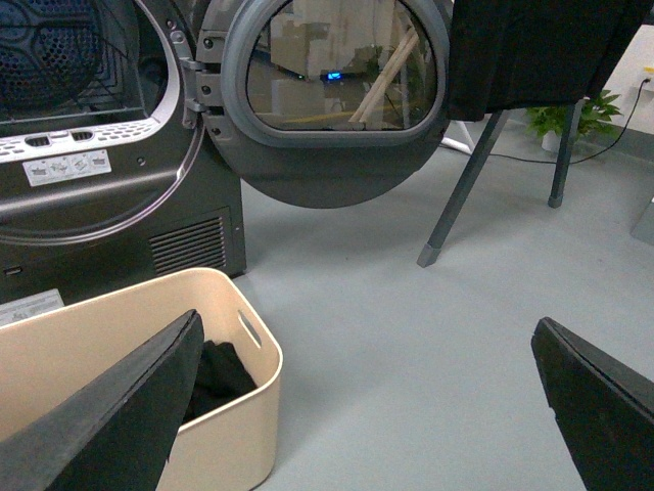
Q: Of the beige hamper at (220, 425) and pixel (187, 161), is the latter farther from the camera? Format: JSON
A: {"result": true}
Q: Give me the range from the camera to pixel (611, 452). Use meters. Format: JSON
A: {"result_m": 0.077}
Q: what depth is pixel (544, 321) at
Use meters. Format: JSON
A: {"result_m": 0.097}
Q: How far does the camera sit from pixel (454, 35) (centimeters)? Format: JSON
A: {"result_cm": 79.6}
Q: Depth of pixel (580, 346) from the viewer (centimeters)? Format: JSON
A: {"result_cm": 8.6}
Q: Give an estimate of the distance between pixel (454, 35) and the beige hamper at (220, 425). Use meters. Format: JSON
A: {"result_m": 0.798}
